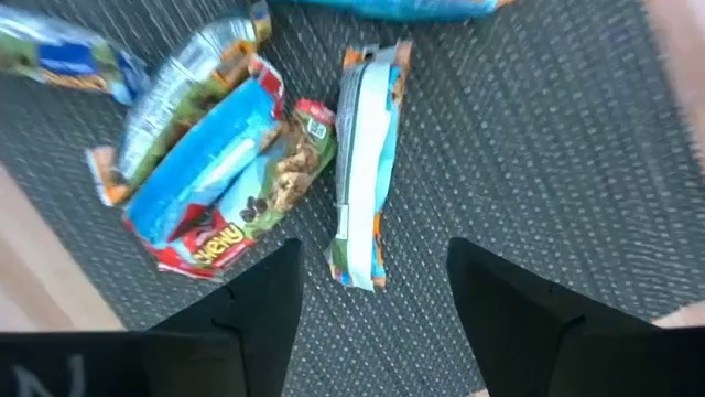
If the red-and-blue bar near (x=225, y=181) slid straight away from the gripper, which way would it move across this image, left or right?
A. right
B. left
B.
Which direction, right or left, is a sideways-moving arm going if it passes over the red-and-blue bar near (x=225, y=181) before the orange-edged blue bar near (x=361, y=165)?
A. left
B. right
B.
